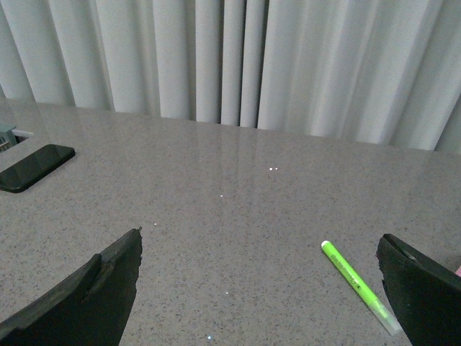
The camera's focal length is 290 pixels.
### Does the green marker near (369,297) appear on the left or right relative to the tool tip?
right

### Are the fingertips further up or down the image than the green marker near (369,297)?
up

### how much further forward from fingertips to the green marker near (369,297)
139 millimeters

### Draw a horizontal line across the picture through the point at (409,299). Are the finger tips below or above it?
above

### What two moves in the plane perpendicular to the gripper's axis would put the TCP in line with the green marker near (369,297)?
153 millimeters to the right, 217 millimeters down

